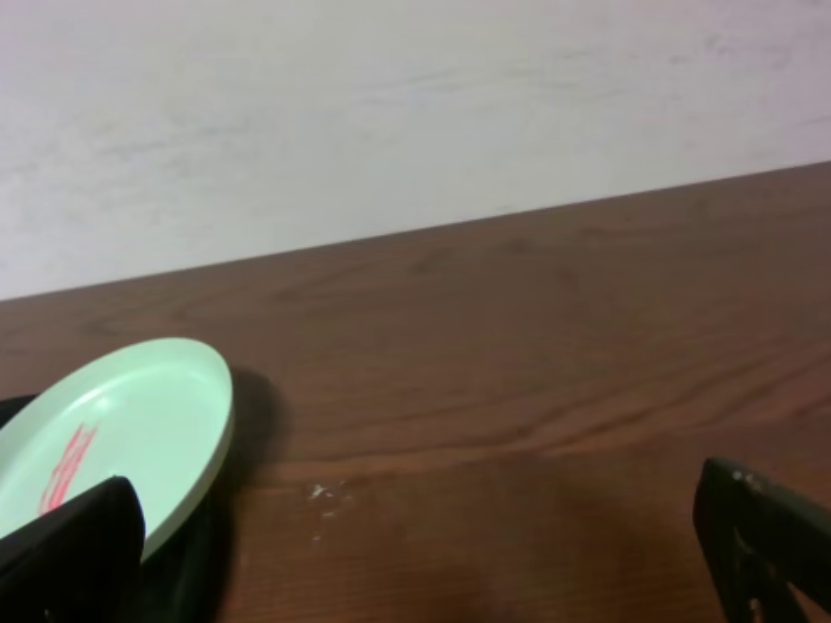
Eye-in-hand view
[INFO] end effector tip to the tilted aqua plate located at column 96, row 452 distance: 0.327 meters
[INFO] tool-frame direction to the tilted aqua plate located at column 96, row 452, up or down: down
